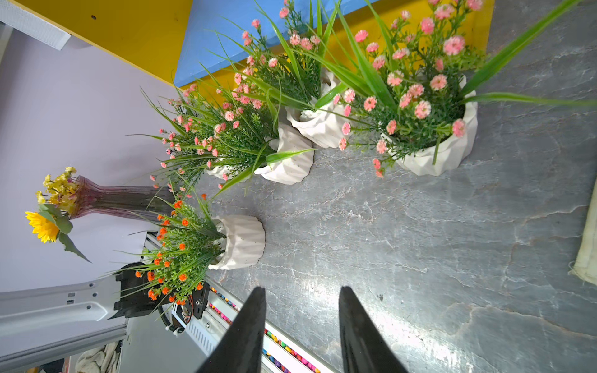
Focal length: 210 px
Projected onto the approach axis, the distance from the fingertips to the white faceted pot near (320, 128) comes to 0.226 m.
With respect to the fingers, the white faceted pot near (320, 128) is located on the right.
